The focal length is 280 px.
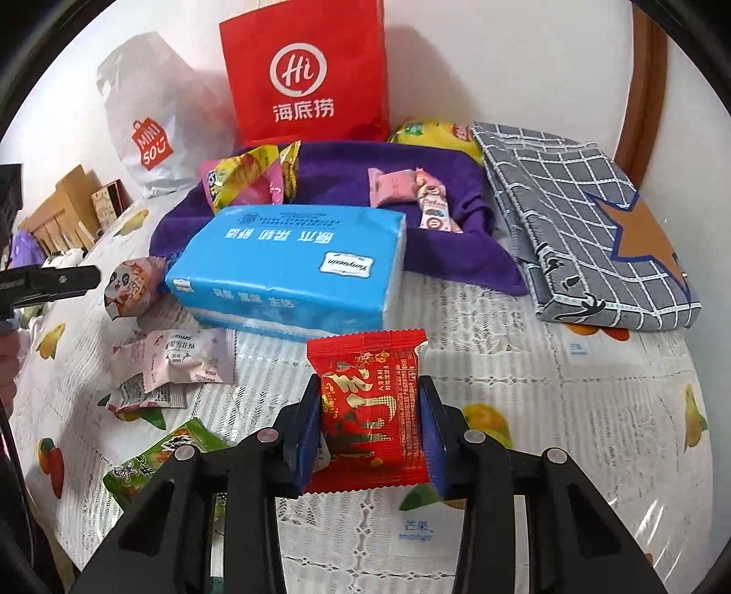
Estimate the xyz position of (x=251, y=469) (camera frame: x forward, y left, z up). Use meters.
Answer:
(0.061, 0.032, -0.042)

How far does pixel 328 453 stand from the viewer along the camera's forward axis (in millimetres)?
97

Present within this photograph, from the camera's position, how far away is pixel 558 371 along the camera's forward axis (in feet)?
0.533

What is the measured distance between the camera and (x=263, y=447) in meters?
0.070

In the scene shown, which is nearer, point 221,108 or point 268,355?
point 268,355

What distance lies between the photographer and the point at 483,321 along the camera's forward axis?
19.2 centimetres

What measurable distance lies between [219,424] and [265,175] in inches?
9.77

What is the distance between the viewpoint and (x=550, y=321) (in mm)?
186

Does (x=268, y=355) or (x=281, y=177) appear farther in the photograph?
(x=281, y=177)

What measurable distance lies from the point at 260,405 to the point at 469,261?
179 mm

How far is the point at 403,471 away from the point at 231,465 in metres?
0.063

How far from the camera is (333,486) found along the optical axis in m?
0.092

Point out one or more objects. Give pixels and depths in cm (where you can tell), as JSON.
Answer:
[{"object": "folded grey checked cloth", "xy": [580, 220], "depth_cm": 23.9}, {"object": "blue tissue pack", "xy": [293, 270], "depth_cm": 14.7}, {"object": "green packet", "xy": [160, 457]}, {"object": "red snack packet", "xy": [370, 411], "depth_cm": 10.0}]

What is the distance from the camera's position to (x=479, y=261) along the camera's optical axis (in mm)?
203

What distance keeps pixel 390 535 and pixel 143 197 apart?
2.124 feet

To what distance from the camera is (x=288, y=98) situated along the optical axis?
0.977 ft

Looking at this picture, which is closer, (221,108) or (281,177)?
(281,177)

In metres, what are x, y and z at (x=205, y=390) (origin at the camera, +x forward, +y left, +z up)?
(0.163, 0.113, -0.054)
